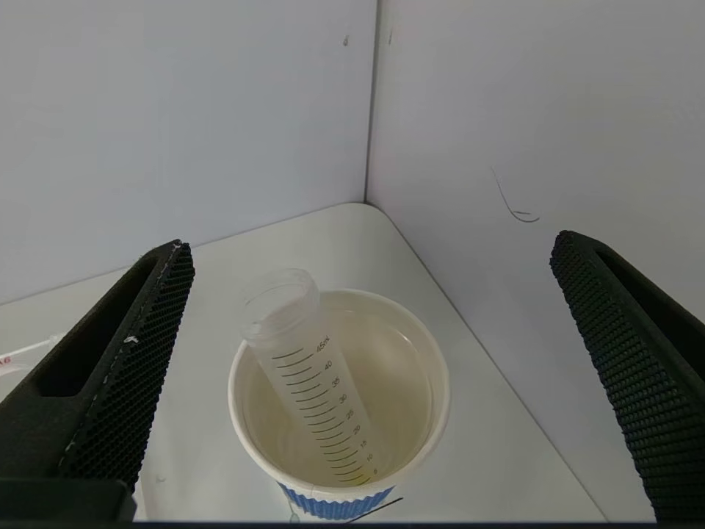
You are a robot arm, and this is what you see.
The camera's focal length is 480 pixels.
Query: I want to know how far the empty graduated test tube @ (x=309, y=367) is from the camera.
Result: 17.9 centimeters.
Query: Would you say the spot at pixel (x=131, y=242) or the spot at pixel (x=90, y=106) is farther from the camera?
Result: The spot at pixel (x=131, y=242).
Query: Now determine: the spot at pixel (x=227, y=109) or the spot at pixel (x=313, y=411), which is farther from the camera?
Result: The spot at pixel (x=227, y=109).
Query: In this picture, how far from the camera is the spot at pixel (x=349, y=291)?
Result: 19.4 centimeters.
Query: Which is closer to where the photo was taken from, the spot at pixel (x=167, y=236) or the spot at pixel (x=353, y=412)?
Result: The spot at pixel (x=353, y=412).
